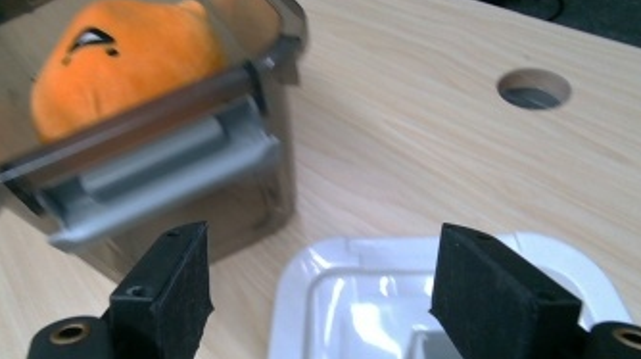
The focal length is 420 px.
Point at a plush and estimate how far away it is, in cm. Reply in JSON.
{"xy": [125, 56], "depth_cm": 22.5}
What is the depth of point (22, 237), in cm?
30.3
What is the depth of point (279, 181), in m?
0.228
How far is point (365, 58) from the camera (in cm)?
36.2
